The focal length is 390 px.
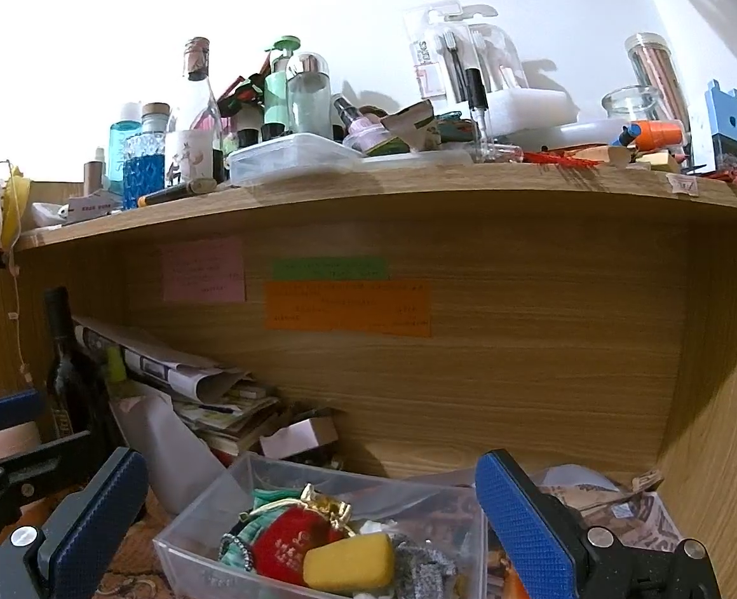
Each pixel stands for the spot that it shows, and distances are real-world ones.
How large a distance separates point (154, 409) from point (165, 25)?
63.0cm

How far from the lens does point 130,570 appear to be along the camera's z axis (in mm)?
264

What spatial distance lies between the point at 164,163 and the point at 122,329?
0.288m

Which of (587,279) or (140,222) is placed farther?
(587,279)

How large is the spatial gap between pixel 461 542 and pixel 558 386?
7.97 inches

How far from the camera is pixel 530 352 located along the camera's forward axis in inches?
16.18

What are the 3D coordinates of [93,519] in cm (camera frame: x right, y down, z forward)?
(-5.7, 4.5, 5.8)

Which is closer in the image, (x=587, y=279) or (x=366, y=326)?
(x=587, y=279)

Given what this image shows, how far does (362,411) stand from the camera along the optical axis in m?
0.474

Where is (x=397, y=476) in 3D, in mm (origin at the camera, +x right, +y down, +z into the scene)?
(43, 226, 472)

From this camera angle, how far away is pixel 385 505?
15.02 inches

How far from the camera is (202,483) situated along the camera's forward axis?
37.9cm

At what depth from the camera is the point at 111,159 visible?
38.2 cm

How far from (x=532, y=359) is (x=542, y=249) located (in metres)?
0.120

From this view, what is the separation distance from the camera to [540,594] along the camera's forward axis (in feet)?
0.207

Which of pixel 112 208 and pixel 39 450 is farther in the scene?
pixel 112 208

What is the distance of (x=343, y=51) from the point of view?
434 mm

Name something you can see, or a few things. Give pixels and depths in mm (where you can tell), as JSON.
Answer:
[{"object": "shelf", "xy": [417, 191], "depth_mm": 213}, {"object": "yellow sponge", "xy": [350, 563], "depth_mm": 225}, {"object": "teal cloth", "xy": [260, 498], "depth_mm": 319}, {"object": "dark wine bottle", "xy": [66, 382], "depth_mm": 318}, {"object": "clear plastic bin", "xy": [200, 566]}, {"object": "red drawstring pouch", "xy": [290, 544], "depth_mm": 259}]
